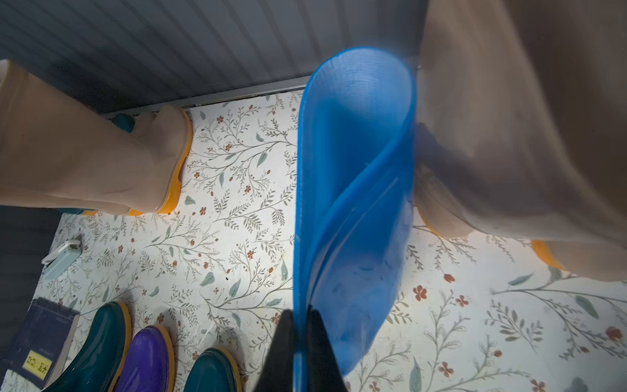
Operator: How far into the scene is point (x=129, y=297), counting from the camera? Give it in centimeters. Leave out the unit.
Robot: 46.1
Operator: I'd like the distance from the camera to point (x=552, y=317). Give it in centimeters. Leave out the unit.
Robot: 26.8
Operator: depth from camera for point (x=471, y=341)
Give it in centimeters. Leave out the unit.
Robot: 28.3
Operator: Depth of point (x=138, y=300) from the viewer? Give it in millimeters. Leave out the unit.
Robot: 453
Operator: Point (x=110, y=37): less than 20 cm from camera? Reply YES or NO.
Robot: NO
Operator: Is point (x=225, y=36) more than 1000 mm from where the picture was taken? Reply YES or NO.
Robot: NO
